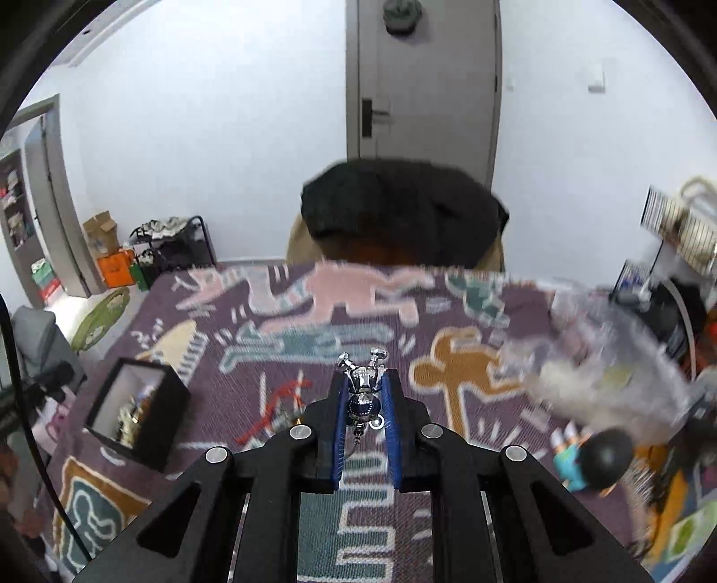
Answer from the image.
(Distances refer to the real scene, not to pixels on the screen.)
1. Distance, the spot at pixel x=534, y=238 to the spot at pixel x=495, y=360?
Somewhere around 103.5cm.
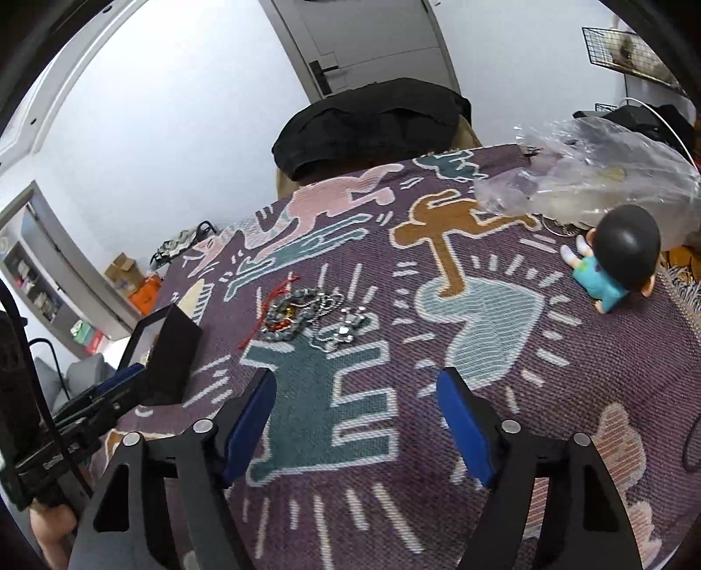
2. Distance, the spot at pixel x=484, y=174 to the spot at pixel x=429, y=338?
Somewhere around 29.2cm.
